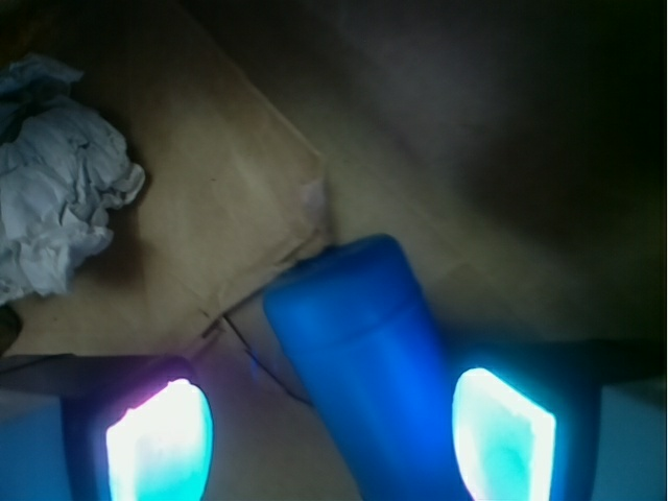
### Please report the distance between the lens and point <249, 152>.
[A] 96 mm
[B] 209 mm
A

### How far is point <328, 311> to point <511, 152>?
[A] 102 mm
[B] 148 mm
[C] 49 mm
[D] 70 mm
D

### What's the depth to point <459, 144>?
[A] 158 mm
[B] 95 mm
B

